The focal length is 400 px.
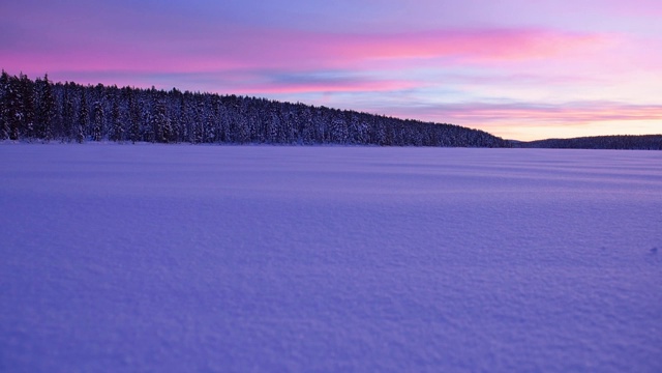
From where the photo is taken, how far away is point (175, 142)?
76125 mm

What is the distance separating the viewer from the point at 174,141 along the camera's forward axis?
7581 cm

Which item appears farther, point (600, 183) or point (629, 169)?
point (629, 169)

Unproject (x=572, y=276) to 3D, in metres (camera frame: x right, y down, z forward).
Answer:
(2.25, 0.83, 3.74)

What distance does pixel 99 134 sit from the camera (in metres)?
66.9

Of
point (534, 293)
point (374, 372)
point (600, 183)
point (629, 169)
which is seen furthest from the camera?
point (629, 169)

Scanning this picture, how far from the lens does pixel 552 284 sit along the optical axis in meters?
3.54

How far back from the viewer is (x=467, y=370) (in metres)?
2.35

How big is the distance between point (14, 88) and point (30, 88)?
7.75 meters

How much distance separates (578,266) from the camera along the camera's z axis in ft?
13.1

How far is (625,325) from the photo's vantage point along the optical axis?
2.86 meters

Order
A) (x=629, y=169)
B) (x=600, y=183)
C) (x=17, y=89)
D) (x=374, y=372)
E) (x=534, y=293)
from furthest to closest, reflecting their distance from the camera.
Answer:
1. (x=17, y=89)
2. (x=629, y=169)
3. (x=600, y=183)
4. (x=534, y=293)
5. (x=374, y=372)

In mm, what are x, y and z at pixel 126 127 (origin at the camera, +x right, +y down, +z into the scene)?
(-37601, -10757, 74125)

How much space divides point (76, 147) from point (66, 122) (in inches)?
1614

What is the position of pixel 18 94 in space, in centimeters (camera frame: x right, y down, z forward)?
(-3948, -1155, 5081)

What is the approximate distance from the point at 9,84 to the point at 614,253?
66250 mm

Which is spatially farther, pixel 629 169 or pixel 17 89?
pixel 17 89

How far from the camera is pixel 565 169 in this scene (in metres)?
18.7

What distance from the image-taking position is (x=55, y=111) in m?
62.2

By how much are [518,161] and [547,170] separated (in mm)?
11122

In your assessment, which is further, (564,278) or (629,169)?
(629,169)

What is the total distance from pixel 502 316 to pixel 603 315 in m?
0.78

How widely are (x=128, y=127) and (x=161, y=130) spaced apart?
7.25m
